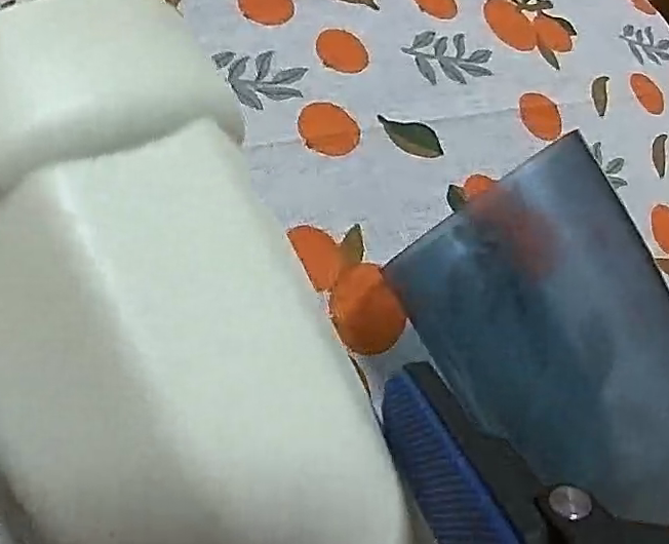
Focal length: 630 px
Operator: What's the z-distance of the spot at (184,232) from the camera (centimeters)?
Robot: 9.9 cm
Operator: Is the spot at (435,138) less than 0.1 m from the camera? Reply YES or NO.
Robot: NO
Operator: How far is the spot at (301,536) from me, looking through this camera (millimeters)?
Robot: 95 mm
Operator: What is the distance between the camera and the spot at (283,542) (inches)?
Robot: 3.7 in
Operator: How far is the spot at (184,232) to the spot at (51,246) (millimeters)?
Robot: 22 mm
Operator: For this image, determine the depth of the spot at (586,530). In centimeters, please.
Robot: 7.8 cm
